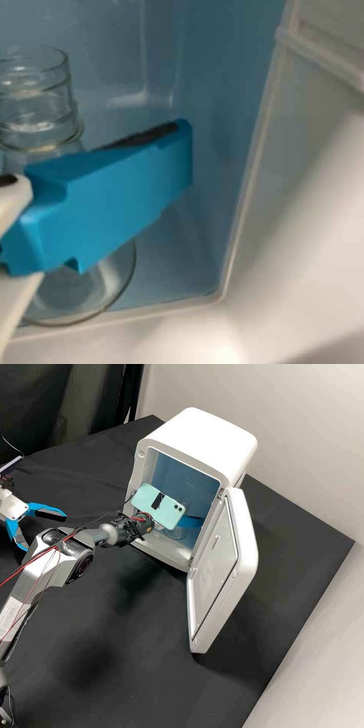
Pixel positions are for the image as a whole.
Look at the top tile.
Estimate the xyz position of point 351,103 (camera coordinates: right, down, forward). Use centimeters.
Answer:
(4.6, -2.1, 9.3)

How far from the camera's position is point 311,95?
0.105m

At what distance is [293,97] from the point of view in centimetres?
11.2

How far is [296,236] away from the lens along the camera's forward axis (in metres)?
0.123

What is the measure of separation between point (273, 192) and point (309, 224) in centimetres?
2.0

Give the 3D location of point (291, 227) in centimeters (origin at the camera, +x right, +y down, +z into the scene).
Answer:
(4.1, 1.7, 12.5)

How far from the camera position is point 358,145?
0.305 feet

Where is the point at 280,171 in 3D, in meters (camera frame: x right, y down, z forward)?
(0.037, -0.004, 0.125)

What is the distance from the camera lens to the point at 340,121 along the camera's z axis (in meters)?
0.097

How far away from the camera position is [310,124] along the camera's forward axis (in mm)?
107

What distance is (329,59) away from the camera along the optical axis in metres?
0.093

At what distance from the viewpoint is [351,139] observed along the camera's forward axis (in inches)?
3.74

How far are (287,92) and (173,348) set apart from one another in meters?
0.140

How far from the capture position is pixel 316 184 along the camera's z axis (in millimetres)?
109
